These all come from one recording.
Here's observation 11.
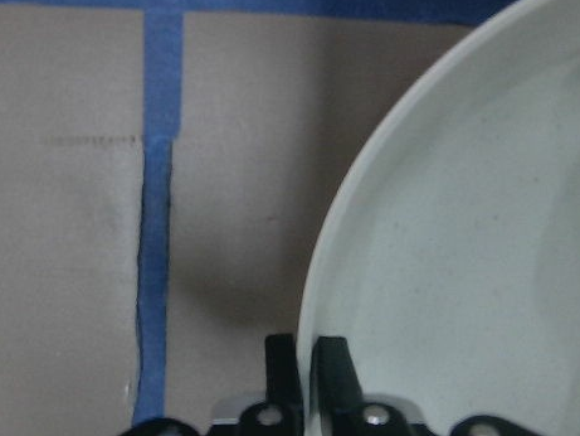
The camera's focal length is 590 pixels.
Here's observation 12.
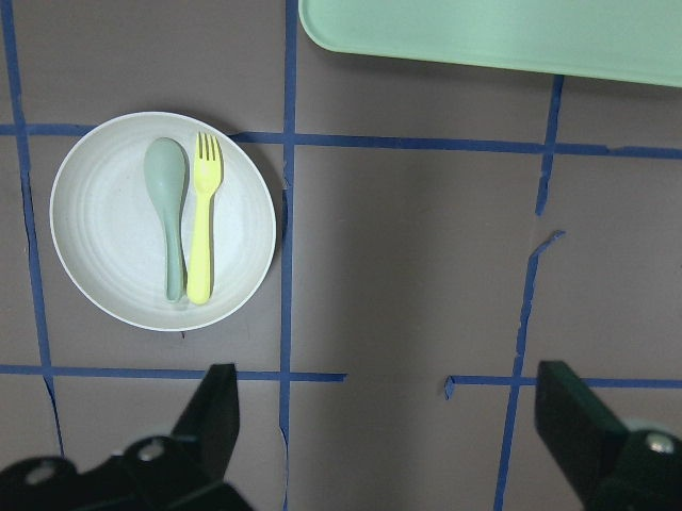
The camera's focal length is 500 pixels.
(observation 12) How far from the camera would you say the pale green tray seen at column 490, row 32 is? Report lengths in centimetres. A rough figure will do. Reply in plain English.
Maybe 42cm.
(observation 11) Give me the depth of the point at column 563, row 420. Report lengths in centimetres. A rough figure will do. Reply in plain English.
17cm or so.
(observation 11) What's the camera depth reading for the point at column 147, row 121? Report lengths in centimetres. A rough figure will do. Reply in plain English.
16cm or so.
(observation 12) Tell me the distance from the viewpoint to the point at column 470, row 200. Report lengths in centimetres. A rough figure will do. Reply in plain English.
I'd say 47cm.
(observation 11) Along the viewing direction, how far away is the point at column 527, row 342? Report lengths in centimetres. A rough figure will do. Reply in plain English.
About 16cm from the camera.
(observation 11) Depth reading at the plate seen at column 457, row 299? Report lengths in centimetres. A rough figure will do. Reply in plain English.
It's about 16cm away.
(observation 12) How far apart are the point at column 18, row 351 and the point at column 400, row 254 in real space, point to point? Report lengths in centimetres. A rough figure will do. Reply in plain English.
About 39cm apart.
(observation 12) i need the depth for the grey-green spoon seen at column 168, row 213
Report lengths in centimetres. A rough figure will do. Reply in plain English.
About 45cm.
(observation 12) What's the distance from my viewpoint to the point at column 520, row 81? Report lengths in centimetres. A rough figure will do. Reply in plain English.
Approximately 44cm.
